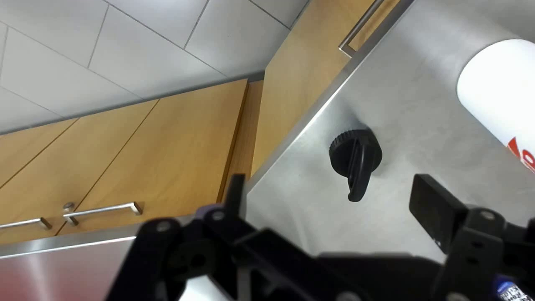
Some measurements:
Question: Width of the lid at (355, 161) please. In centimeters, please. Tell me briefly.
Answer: The lid at (355, 161) is approximately 6.5 cm in width.

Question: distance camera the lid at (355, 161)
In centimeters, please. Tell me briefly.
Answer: The lid at (355, 161) lies at roughly 40.0 cm from the camera.

